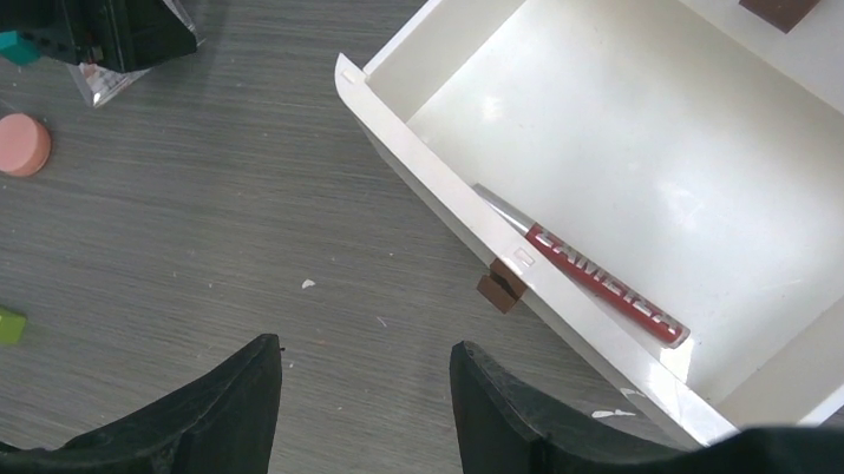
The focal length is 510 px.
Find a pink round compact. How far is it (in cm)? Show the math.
Pixel: (20, 136)
Edge pixels: (6, 172), (32, 118)
Span in the image = √((32 − 6)² + (172 − 118)²) = 60 px
Physical span ≈ 5.4 cm
Distance = focal length × physical span / span in the image = 510 × 5.4 / 60 = 45.9 cm
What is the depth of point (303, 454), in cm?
37.6
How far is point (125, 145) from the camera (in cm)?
44.7
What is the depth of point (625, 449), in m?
0.069
